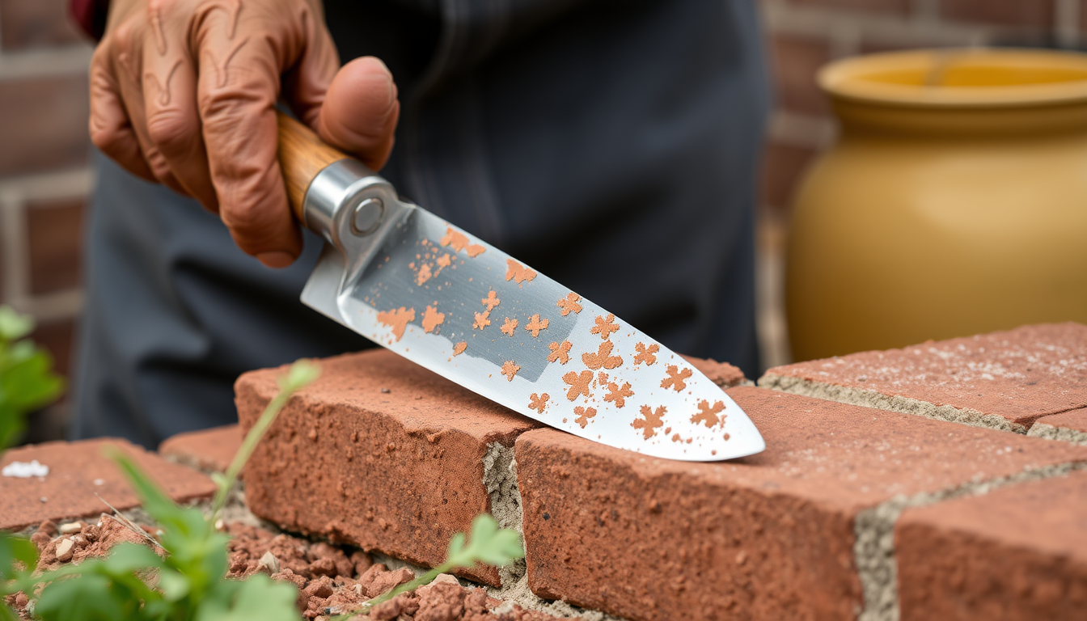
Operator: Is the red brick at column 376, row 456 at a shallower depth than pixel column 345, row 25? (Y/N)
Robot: Y.
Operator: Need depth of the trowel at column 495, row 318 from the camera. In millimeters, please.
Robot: It's about 592 millimeters away.
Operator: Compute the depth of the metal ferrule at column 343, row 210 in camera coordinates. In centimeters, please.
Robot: The metal ferrule at column 343, row 210 sits about 61.5 centimeters away.
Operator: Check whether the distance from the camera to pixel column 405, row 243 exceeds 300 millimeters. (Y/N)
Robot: Y.
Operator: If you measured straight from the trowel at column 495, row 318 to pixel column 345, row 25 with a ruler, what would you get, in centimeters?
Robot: Straight line: 29.8 centimeters.
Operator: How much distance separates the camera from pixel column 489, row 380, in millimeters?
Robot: The depth is 583 millimeters.
